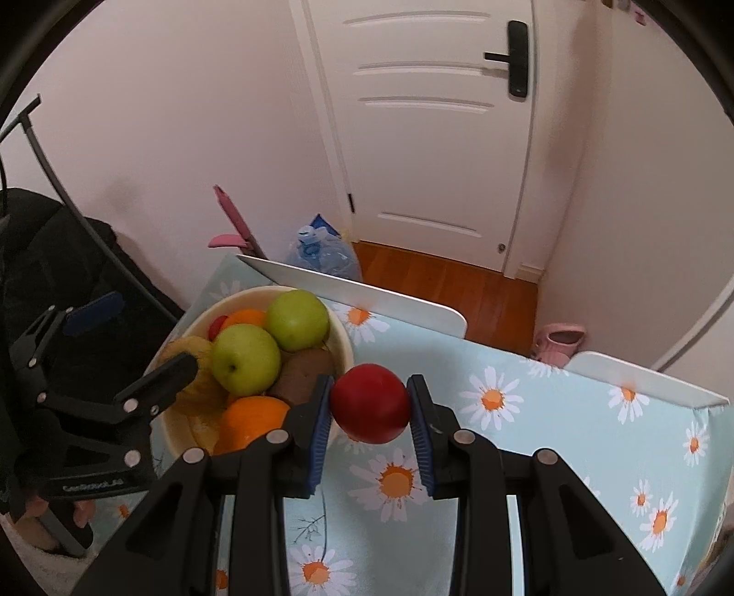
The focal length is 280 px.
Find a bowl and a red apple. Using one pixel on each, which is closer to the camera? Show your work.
Bowl: pixel (342, 337), depth: about 22.6 cm
Red apple: pixel (370, 402), depth: about 10.0 cm
Depths: 10.0 < 22.6
Closer: red apple
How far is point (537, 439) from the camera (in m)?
0.18
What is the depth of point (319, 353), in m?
0.22
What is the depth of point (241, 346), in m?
0.18
